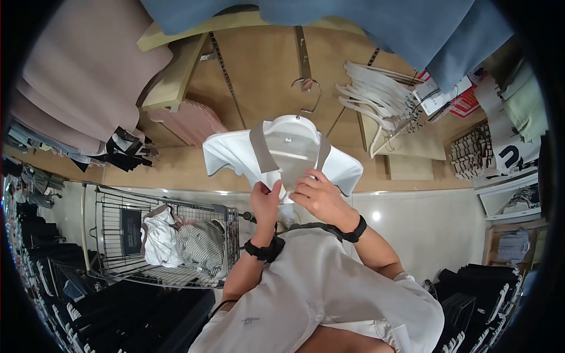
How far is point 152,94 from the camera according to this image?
1.083 ft

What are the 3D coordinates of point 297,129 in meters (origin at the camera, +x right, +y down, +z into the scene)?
(0.039, -0.095, 0.356)

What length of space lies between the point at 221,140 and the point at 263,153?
111mm

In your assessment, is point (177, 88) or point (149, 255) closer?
point (177, 88)

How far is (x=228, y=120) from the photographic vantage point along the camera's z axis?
1.140 metres

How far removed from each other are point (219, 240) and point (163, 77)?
66.0cm

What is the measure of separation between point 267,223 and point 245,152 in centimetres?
17.5

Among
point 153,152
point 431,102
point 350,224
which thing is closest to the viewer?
point 431,102

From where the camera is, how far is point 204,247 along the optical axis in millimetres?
693

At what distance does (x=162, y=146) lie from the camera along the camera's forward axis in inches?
58.45

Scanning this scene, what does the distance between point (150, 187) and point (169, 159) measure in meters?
0.524

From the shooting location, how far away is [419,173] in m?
1.259

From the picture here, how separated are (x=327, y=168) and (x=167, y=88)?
432mm

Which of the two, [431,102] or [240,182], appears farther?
[240,182]

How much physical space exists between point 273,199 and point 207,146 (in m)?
0.226

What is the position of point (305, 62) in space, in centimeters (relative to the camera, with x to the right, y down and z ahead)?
(4.9, -20.1, 26.8)

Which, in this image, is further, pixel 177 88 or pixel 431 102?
pixel 177 88

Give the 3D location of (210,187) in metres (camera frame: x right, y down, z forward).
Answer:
(-0.571, 0.096, 1.454)

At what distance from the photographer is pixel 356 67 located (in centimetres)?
55.6

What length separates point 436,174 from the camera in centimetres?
135.7

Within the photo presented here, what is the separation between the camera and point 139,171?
1.414 m

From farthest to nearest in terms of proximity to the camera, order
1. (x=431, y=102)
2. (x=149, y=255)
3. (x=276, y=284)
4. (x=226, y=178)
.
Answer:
(x=226, y=178) → (x=149, y=255) → (x=276, y=284) → (x=431, y=102)

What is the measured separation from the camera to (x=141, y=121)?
3.341ft
